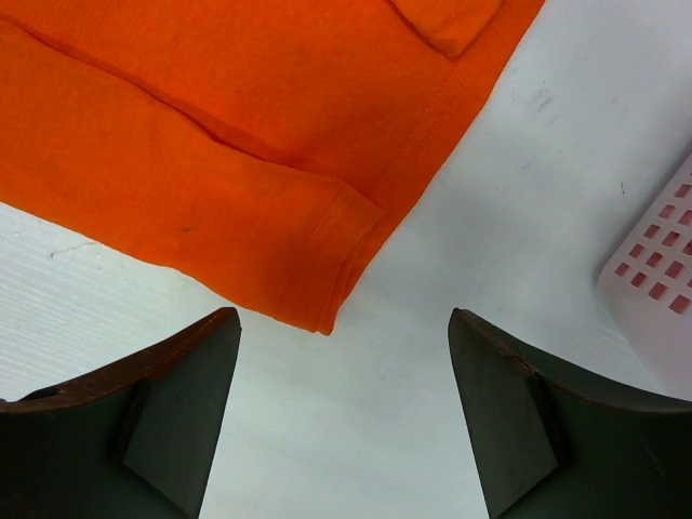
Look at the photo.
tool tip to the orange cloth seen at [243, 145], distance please 8.2 centimetres
